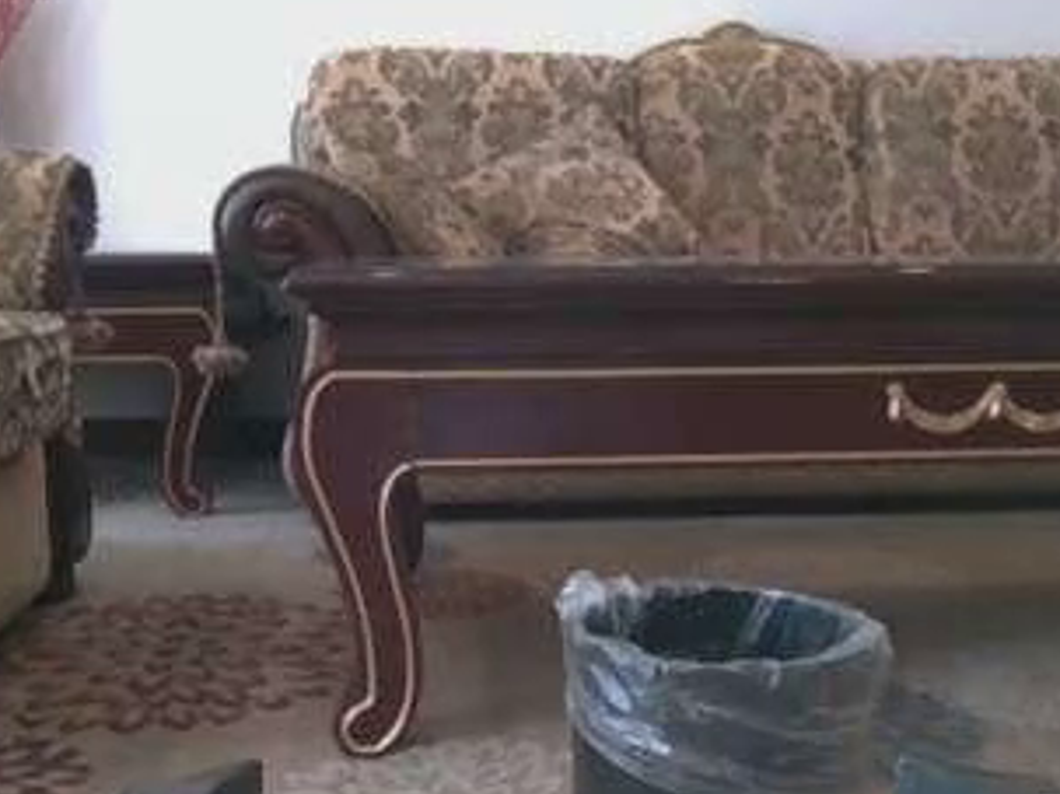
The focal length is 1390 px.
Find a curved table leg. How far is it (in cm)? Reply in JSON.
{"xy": [348, 452], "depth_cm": 140.8}
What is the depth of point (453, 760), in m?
1.450
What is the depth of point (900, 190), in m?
3.152
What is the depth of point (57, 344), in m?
1.728
